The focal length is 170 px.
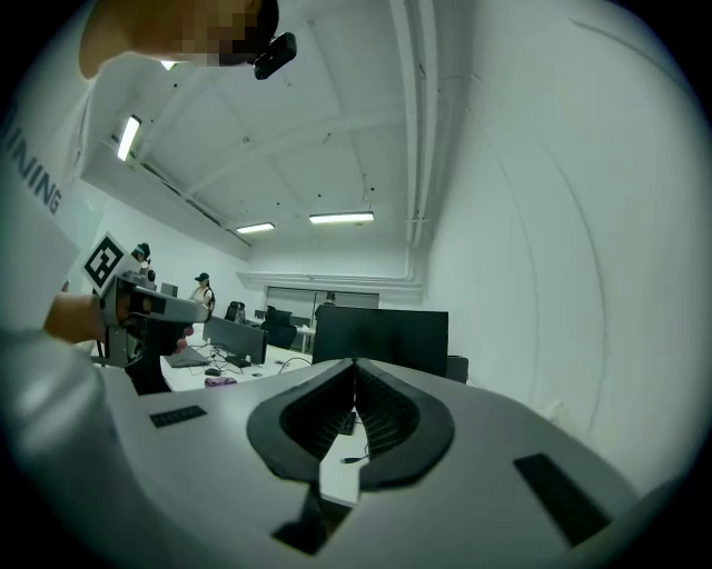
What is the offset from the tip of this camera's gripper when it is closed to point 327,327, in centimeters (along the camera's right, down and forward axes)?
(-13.4, 17.0, 69.6)

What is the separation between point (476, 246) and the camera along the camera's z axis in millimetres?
1168

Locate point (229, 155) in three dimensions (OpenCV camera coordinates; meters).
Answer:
(-2.195, -2.201, 2.084)

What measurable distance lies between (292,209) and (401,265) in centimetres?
288.3

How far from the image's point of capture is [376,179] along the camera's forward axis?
8.617 ft

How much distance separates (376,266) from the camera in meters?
3.985

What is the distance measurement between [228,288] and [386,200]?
5.196 meters

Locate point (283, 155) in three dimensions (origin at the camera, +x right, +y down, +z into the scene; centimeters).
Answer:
(-118.3, -205.1, 221.4)

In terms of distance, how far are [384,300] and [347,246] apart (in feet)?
5.477

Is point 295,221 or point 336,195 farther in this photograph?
point 295,221

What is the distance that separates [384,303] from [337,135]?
3460 mm

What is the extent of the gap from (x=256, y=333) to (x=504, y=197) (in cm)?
177.3

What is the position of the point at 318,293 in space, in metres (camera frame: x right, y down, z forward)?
(-1.056, 0.339, 4.633)

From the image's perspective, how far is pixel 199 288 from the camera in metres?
2.480

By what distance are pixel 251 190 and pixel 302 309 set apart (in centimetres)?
329.0

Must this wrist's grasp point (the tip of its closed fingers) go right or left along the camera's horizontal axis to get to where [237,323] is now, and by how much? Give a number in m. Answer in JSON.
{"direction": "left", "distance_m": 0.899}

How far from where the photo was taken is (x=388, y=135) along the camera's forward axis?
5.881 ft

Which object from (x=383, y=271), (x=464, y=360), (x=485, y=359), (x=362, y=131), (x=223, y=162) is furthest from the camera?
(x=383, y=271)

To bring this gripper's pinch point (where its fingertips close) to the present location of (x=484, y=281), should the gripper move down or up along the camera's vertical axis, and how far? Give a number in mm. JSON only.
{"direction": "up", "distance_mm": 54}

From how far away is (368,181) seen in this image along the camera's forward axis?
8.840 feet

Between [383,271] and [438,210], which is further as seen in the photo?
[383,271]

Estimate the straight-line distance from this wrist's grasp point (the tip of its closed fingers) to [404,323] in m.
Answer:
0.666

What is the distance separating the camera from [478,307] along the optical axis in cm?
112.3

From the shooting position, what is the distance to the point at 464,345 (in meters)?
1.331

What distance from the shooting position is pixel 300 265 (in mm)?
4587

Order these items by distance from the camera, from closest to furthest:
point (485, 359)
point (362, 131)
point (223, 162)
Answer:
1. point (485, 359)
2. point (362, 131)
3. point (223, 162)

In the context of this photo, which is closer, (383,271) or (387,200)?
(387,200)
